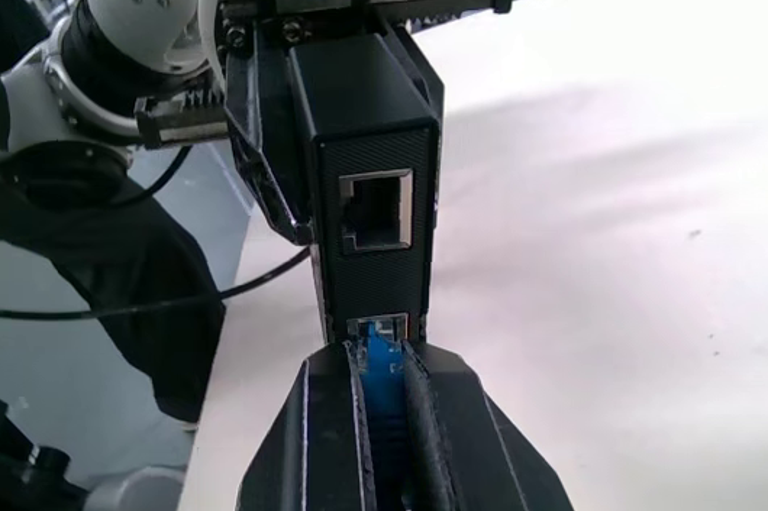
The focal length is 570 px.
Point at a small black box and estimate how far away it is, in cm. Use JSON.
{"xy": [365, 187], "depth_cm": 9.1}
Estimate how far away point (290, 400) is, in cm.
7.8
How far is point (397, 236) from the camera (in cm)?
9.5
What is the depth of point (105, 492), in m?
0.401
